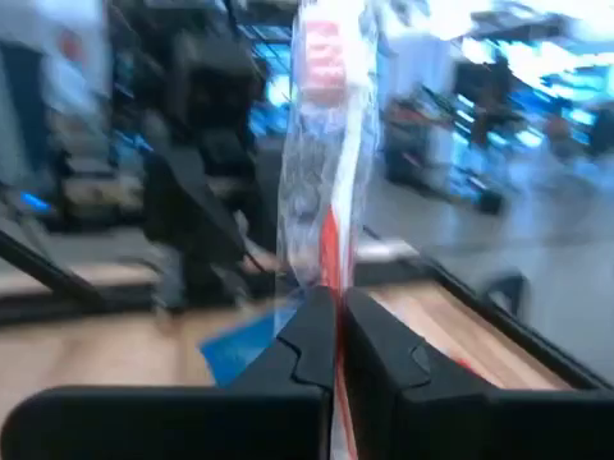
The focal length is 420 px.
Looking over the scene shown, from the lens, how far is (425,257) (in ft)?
2.36

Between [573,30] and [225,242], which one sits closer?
[225,242]

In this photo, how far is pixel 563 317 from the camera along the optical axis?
7.347 feet

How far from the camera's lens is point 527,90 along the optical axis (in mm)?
4166

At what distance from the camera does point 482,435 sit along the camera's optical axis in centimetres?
4.0

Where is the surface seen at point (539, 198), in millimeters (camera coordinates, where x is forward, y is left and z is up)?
(4415, -2459, 331)

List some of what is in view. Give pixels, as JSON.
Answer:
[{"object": "wrapped toothbrush", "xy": [330, 276]}]

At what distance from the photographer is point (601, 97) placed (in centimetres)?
391.7

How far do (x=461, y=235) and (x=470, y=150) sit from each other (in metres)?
1.48

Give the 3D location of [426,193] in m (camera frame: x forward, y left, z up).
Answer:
(4.756, -1.359, 0.413)

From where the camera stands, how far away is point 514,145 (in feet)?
14.21

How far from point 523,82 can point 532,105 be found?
24.6cm

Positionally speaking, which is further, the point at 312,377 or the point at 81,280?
the point at 81,280

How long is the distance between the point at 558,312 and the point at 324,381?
265.1cm

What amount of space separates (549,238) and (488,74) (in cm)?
185.9

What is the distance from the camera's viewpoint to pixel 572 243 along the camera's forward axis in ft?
10.97

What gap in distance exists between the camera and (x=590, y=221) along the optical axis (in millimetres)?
3877

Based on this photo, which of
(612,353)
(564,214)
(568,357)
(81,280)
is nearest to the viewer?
(568,357)
